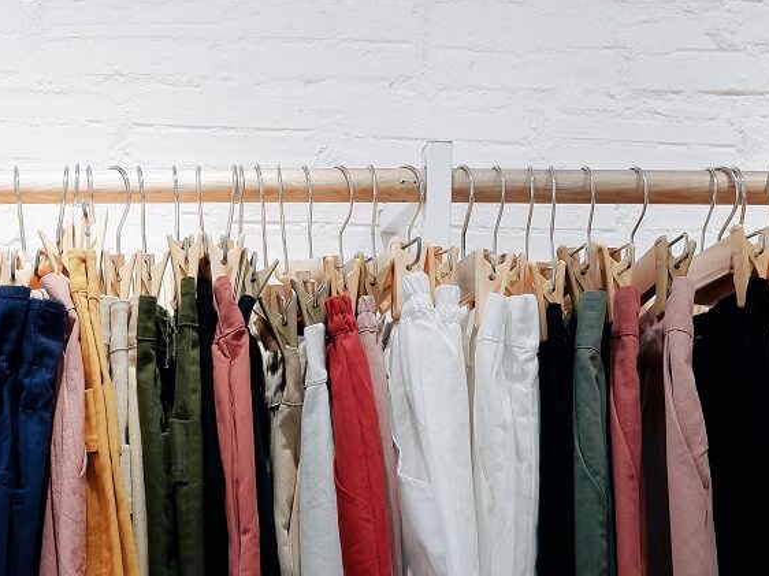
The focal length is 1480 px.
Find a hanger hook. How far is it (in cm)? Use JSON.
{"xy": [282, 216], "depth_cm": 170.5}
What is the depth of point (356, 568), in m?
1.47
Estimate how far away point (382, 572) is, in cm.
146.2
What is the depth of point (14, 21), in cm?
219.9
